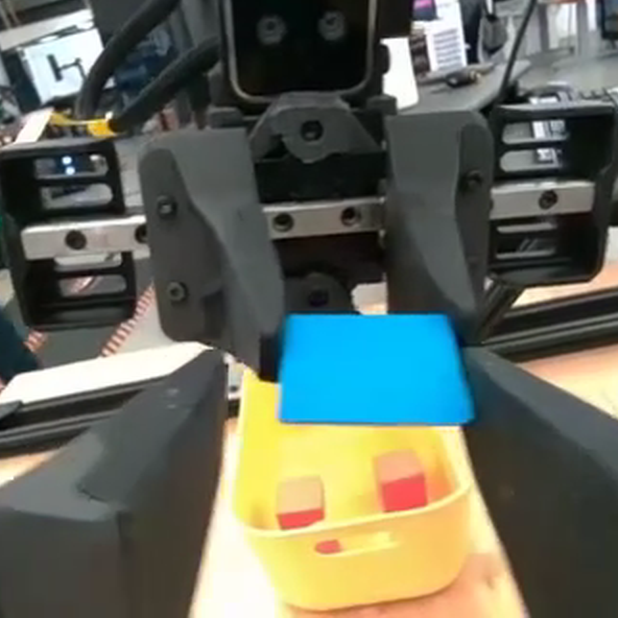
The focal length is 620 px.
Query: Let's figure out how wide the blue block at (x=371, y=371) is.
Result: 0.029 meters
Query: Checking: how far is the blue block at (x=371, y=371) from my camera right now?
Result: 0.100 meters
